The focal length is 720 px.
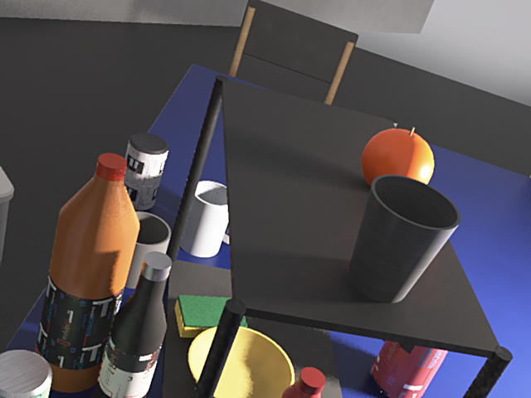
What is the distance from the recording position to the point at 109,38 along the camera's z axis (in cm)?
407.9

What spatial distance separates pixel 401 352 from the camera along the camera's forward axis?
1.00m

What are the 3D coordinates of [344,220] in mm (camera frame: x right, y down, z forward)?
(84, 23, 761)

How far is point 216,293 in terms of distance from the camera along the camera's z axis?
110.2 centimetres

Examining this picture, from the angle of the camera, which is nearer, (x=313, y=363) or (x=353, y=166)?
(x=353, y=166)

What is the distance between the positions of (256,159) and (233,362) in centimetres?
32.1

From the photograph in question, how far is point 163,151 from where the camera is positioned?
3.890ft

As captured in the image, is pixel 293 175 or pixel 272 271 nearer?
pixel 272 271

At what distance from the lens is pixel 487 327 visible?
677mm

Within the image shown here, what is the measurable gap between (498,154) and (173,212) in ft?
11.43

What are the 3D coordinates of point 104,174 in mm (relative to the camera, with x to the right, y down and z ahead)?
(-168, -25, 749)

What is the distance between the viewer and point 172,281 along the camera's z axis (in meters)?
1.10

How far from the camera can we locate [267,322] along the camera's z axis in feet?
3.55

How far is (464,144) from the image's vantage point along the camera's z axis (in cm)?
433.1

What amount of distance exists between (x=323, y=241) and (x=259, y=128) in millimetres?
220

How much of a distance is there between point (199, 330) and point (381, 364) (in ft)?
0.87

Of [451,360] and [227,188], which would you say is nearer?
[227,188]
